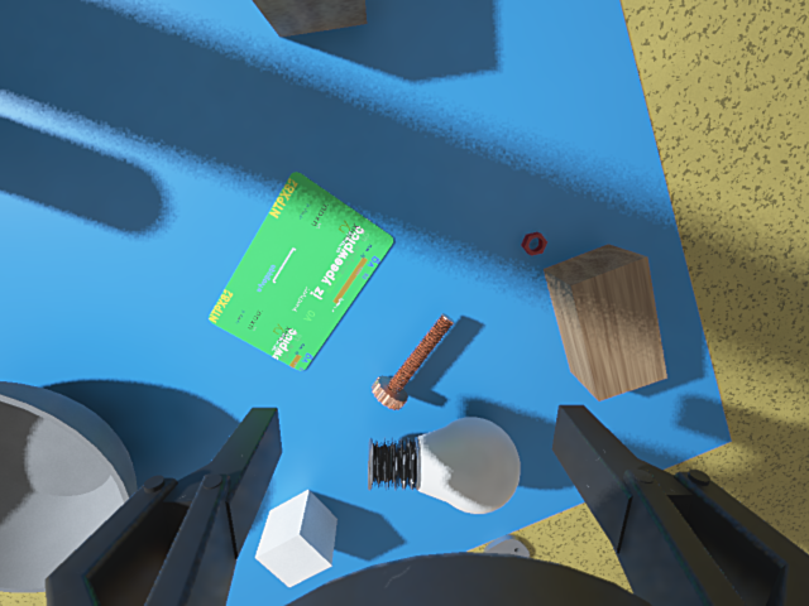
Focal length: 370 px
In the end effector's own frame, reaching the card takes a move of fifty-three millimetres left, forty-seven millimetres up and fifty-six millimetres forward.
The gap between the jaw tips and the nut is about one hundred three millimetres.
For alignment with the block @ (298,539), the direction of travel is left.
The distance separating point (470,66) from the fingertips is one hundred forty-seven millimetres.
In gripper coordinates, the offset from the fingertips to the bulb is eighteen millimetres right, forty millimetres down and twenty-seven millimetres forward.
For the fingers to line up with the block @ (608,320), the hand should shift eighty-six millimetres right.
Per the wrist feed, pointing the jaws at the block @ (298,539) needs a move down.
